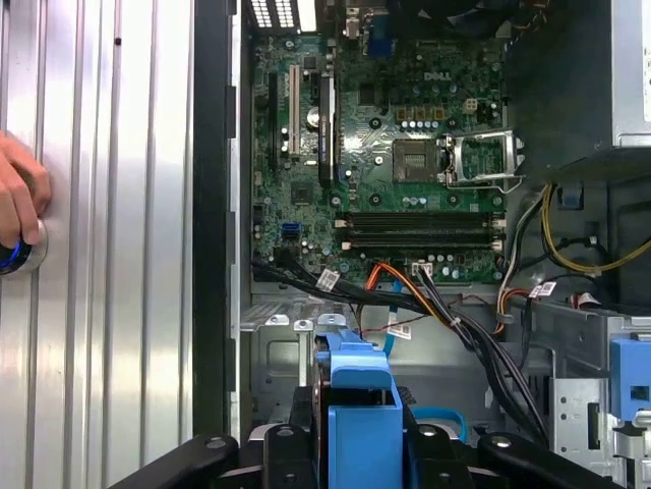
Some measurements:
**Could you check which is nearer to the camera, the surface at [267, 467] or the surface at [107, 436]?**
The surface at [267, 467]

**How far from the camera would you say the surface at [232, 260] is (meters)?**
0.247 m

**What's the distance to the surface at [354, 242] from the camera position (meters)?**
0.382 m

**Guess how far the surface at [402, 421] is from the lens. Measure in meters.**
0.120 m

